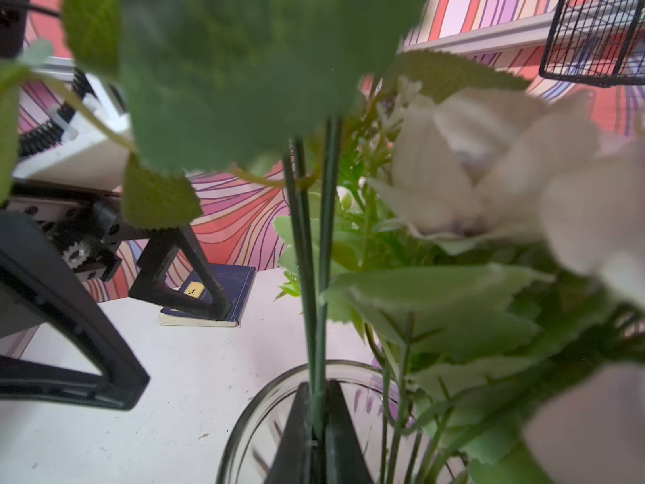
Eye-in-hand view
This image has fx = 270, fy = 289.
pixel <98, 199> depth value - 15.3 cm
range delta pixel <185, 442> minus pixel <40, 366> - 20.4 cm
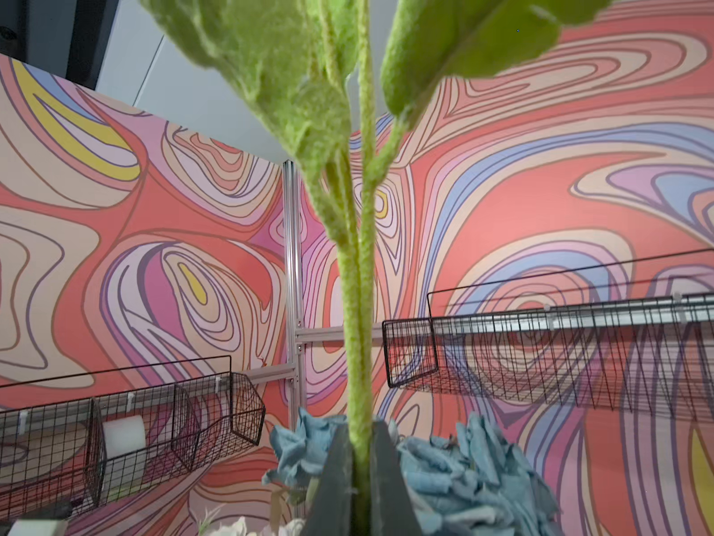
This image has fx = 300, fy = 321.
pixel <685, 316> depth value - 33.5 cm
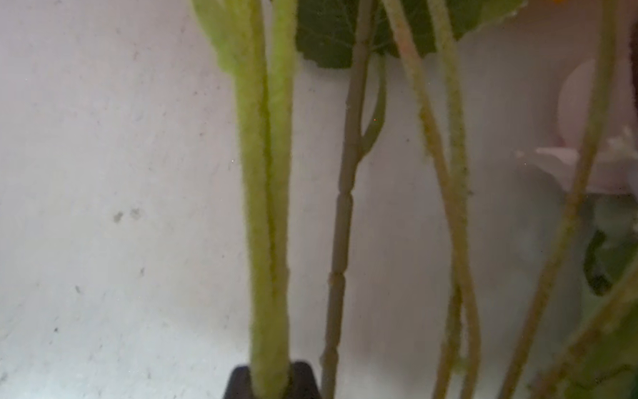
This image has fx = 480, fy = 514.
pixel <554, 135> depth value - 14.1 cm
